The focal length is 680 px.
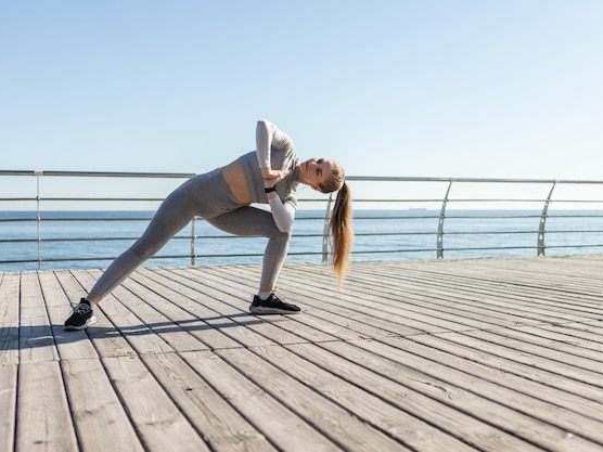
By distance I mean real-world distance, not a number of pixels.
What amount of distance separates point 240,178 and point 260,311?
716 millimetres

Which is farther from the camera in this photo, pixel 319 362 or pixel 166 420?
pixel 319 362

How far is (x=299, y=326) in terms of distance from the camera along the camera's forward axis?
3123 millimetres

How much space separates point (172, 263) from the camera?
28.8 meters

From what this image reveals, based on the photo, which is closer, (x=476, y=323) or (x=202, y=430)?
(x=202, y=430)

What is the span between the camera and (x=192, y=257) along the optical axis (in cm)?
626

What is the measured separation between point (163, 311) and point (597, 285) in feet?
10.4

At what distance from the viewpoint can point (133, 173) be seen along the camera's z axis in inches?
248

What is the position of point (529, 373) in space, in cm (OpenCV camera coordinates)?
(76, 49, 225)

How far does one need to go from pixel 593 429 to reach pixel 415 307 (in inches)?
81.8

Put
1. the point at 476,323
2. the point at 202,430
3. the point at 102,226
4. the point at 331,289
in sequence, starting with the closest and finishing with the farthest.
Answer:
the point at 202,430, the point at 476,323, the point at 331,289, the point at 102,226

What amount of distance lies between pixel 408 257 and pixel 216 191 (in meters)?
30.1

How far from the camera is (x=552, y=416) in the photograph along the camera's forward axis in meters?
1.78

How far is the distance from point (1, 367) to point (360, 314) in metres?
1.77

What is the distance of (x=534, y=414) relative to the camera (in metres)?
1.80

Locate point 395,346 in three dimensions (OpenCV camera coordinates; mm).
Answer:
(372, 477, 2673)

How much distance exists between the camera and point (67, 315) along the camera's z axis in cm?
345

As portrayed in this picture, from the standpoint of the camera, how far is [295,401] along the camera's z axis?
6.21ft

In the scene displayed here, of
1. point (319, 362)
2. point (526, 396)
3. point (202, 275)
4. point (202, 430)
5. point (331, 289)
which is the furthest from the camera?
point (202, 275)

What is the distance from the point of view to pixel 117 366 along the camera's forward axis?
91.0 inches

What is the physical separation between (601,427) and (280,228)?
190 centimetres

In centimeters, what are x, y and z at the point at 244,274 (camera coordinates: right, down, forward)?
(-47, 40, 560)

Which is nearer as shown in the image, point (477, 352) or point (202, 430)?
point (202, 430)
